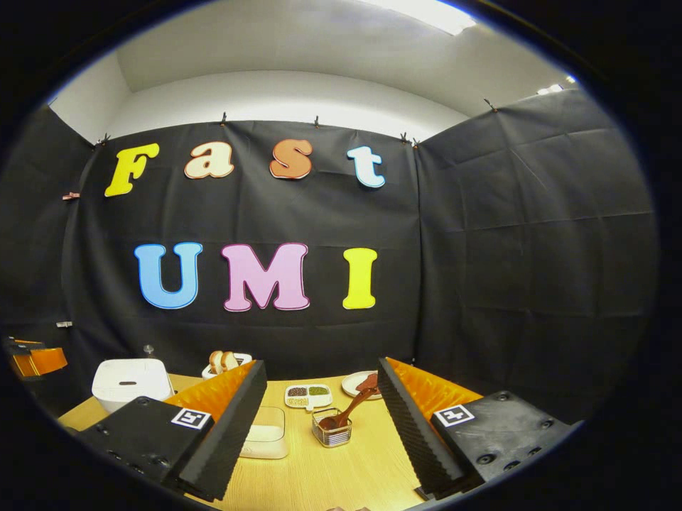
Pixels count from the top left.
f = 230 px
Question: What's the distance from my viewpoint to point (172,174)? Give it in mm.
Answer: Roughly 730 millimetres

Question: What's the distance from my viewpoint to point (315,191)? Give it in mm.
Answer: Roughly 1025 millimetres

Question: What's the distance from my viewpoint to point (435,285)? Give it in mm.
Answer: Roughly 1072 millimetres

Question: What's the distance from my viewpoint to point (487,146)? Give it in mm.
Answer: Roughly 864 millimetres

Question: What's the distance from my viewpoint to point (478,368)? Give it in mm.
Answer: Roughly 731 millimetres

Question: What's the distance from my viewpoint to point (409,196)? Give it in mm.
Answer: Roughly 1225 millimetres

